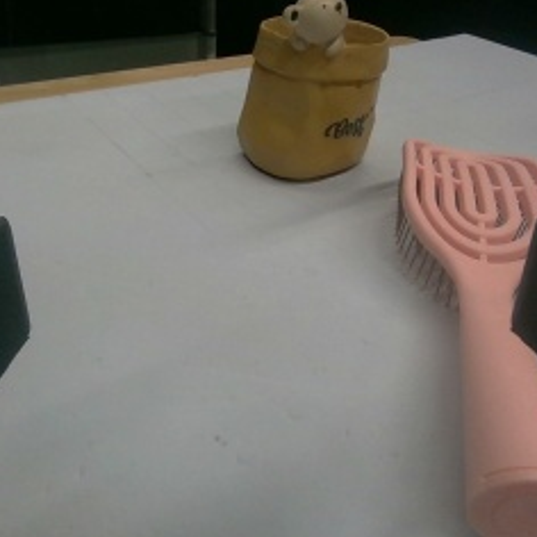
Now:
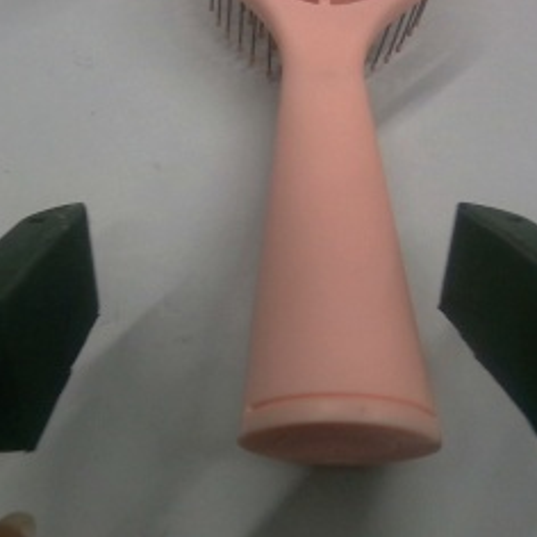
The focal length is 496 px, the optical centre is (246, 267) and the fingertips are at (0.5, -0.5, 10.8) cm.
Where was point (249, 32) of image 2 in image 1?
[422, 269]
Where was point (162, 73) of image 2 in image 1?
[363, 285]
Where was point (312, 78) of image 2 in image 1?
[483, 302]
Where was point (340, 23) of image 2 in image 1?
[495, 275]
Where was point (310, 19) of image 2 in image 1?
[476, 269]
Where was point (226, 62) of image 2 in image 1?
[404, 285]
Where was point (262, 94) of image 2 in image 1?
[431, 308]
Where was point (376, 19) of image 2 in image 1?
[518, 275]
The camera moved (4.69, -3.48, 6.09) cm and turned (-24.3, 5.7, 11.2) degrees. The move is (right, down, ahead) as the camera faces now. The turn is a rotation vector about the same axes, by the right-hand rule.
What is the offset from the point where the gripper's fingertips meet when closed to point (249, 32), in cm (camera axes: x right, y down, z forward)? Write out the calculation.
Same point in image 1: (422, 269)
Lens distortion: small
With the camera's turn undone = (422, 269) rotated by (24.3, -5.7, -11.2) degrees = (359, 16)
Shift in x = 359 - 249 = 110 px
Pixels from centre = 359 - 246 = 113 px
Depth = (focal length · move right - pixels from centre · move ahead) / shift = (496 · 4.69 - 113 · 6.09) / 110 = (2326.24 - 688.17) / 110 = 1638.07 / 110 = 14.9 cm
Right of the camera = (x - centre x) · depth / focal length = (249 - 246) · 14.9 / 496 = 0.1 cm
Down from the camera = (y - centre y) · depth / focal length = (32 - 267) · 14.9 / 496 = -7.1 cm
Offset = (right, down, depth) - fingertips = (0.1, -7.1, 14.9) - (0.5, -0.5, 10.8) = (-0.4, -6.6, 4.1) cm
Between the fingers? no
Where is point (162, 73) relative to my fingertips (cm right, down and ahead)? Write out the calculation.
Same point in image 1: (363, 285)
Lens distortion: small
With the camera's turn undone = (363, 285) rotated by (24.3, -5.7, -11.2) degrees = (299, 47)
Shift in x = 299 - 162 = 137 px
Pixels from centre = 299 - 246 = 53 px
Depth = (focal length · move right - pixels from centre · move ahead) / shift = (496 · 4.69 - 53 · 6.09) / 137 = (2326.24 - 322.77) / 137 = 2003.47 / 137 = 14.6 cm
Right of the camera = (x - centre x) · depth / focal length = (162 - 246) · 14.6 / 496 = -2.5 cm
Down from the camera = (y - centre y) · depth / focal length = (73 - 267) · 14.6 / 496 = -5.7 cm
Offset = (right, down, depth) - fingertips = (-2.5, -5.7, 14.6) - (0.5, -0.5, 10.8) = (-3.0, -5.2, 3.8) cm
Between the fingers? no
